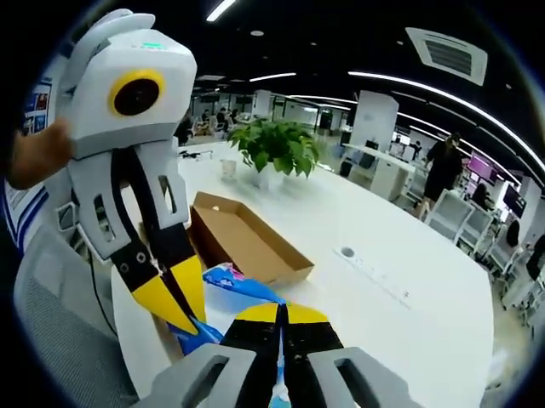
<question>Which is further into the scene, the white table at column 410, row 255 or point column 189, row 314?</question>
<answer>white table at column 410, row 255</answer>
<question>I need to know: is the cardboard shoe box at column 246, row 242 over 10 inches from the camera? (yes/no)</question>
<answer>Yes</answer>
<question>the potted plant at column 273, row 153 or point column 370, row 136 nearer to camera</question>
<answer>potted plant at column 273, row 153</answer>
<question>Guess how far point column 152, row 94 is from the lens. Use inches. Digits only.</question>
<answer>1.9</answer>
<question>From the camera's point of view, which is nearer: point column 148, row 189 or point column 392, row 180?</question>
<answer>point column 148, row 189</answer>
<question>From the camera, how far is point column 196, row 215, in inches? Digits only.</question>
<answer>15.9</answer>
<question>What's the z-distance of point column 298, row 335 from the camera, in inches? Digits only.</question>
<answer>2.6</answer>
